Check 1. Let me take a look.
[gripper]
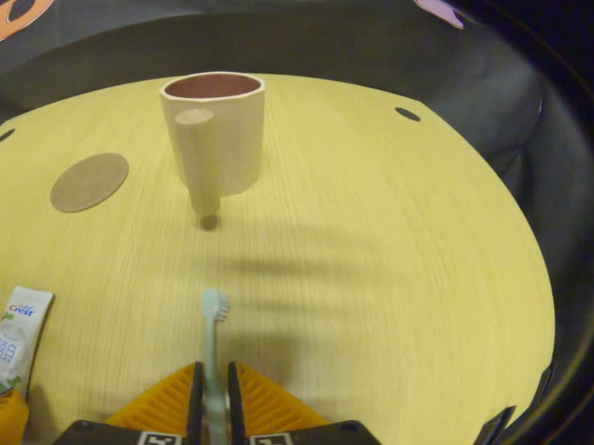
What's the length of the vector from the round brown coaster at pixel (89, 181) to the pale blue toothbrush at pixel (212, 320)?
around 20.0 cm
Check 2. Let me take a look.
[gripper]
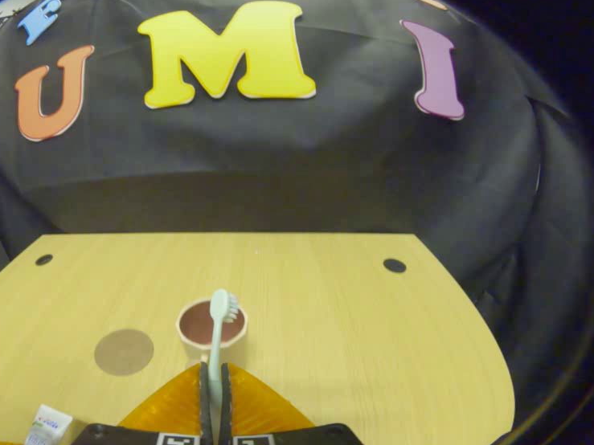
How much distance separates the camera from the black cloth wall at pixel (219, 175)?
around 51.1 cm
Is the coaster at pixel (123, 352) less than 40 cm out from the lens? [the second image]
yes
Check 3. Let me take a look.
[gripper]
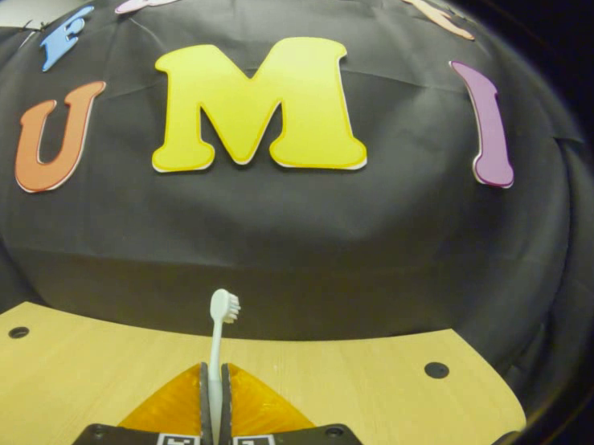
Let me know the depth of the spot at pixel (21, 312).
around 30.4 cm
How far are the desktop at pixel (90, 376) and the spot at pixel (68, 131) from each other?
around 54.1 cm
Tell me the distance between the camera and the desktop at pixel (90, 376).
around 22.2 cm
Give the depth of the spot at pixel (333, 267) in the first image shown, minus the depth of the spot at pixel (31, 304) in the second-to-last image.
-7.6 cm
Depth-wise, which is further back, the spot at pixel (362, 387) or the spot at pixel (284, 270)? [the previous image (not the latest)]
the spot at pixel (284, 270)
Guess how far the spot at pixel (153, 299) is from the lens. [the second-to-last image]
around 35.5 cm
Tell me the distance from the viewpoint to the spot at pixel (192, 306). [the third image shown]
around 39.9 cm
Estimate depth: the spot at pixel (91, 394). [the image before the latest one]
around 16.7 cm
